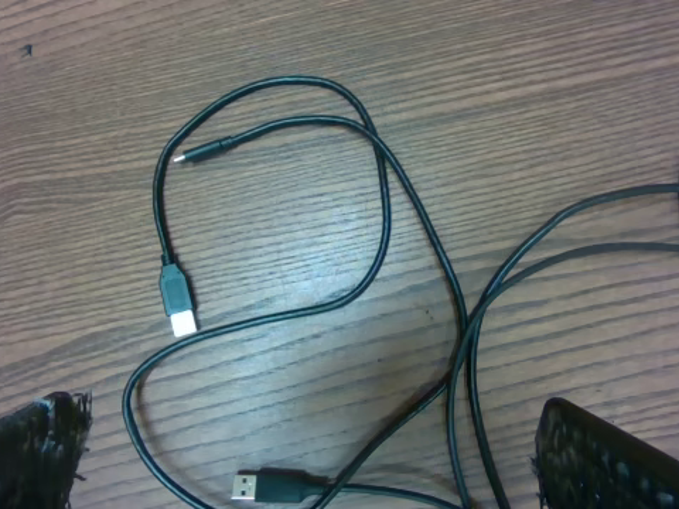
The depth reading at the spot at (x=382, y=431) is twenty-five centimetres.
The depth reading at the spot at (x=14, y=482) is seven centimetres.
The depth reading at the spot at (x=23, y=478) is seven centimetres.
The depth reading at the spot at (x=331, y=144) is twenty-seven centimetres.
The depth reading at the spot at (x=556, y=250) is twenty-six centimetres.
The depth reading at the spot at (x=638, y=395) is twenty-five centimetres.
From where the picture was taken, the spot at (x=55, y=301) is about twenty-seven centimetres away.
